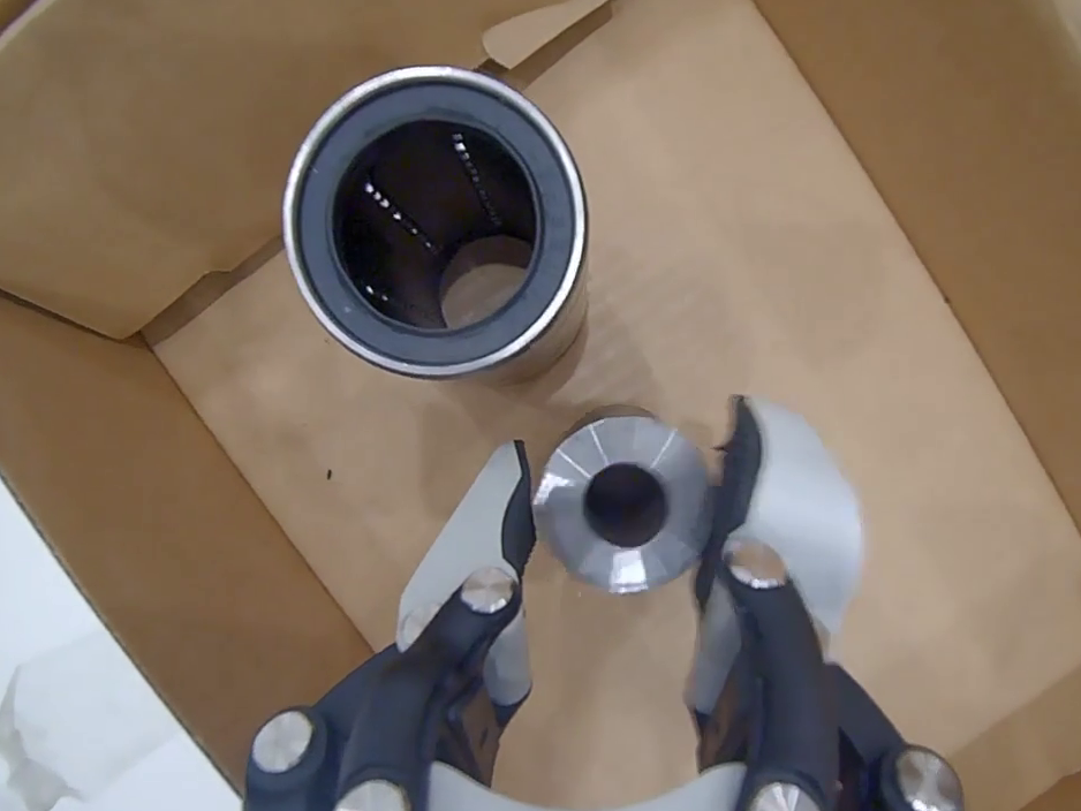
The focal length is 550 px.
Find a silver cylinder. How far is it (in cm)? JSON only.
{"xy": [435, 203], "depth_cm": 11.8}
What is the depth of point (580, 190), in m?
0.089
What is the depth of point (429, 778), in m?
0.063
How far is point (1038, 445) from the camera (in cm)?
14.6
